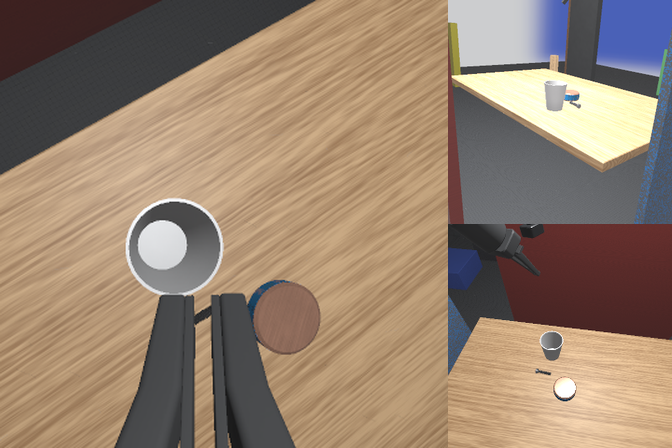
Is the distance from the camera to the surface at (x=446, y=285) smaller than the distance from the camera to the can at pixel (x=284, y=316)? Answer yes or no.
no
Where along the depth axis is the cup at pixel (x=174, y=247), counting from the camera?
I'd estimate 472 mm.
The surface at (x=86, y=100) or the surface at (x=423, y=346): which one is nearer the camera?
The nearer one is the surface at (x=423, y=346).
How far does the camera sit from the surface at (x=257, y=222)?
Somewhere near 505 mm.
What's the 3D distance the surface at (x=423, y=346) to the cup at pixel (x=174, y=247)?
About 371 mm apart.
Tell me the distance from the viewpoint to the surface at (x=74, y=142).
It's roughly 449 mm from the lens.
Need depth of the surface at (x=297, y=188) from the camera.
Close to 521 mm.
